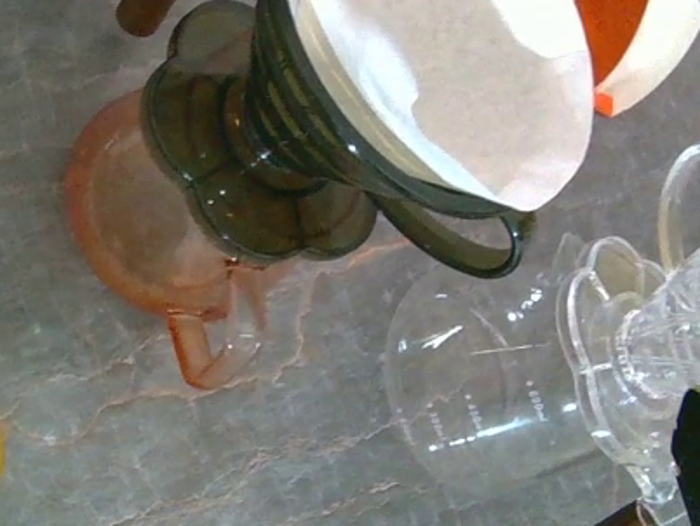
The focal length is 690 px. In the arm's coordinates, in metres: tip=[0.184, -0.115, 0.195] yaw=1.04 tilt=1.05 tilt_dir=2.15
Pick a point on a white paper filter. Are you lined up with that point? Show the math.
White paper filter: at (439, 32)
Spot straight below the gripper: (2, 464)
Offset right in the picture ~ 0.046 m
Offset up in the picture ~ 0.094 m
Picture right, in the arm's axes = (cos(yaw), sin(yaw)) = (cos(1.04), sin(1.04)) = (0.506, 0.862)
Picture up, in the arm's axes = (-sin(yaw), cos(yaw)) = (-0.862, 0.506)
Move = offset right * picture right + offset up * picture up = 0.046 * (0.506, 0.862) + 0.094 * (-0.862, 0.506) = (-0.058, 0.087) m
New position = tip + move = (0.184, -0.115) + (-0.058, 0.087) = (0.126, -0.028) m
Distance to move = sqrt((-0.058)**2 + 0.087**2) = 0.105 m
Lined up (within 0.02 m)? 0.105 >= 0.02, so no
